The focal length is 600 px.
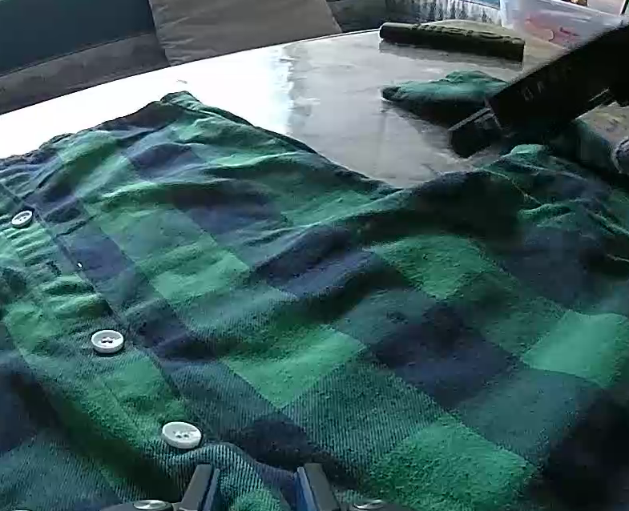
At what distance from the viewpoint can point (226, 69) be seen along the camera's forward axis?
55.3 centimetres

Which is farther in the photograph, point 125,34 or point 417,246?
point 125,34

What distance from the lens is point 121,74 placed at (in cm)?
178.2

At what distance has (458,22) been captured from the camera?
75.5cm

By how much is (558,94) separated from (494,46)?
0.395 meters

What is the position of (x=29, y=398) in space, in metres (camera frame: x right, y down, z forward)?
(-0.104, 0.051, 0.197)

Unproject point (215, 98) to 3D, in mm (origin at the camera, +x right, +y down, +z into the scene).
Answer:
(-79, -130, 476)

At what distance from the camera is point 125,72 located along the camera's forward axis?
5.865ft

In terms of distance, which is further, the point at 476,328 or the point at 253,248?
the point at 253,248

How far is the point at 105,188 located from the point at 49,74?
1.576 metres

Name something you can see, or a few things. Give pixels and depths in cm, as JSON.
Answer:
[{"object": "bench", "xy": [335, 93], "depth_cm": 48.0}, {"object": "green-and-navy plaid shirt", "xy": [222, 286], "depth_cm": 25.6}]

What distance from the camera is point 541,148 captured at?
0.351m

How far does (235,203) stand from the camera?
0.319m

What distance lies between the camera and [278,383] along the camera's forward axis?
20.3 cm

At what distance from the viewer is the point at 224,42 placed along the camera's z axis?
5.866 feet

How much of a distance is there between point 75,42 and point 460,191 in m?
1.721

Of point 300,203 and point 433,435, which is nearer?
point 433,435

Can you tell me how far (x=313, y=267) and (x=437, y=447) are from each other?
108 millimetres
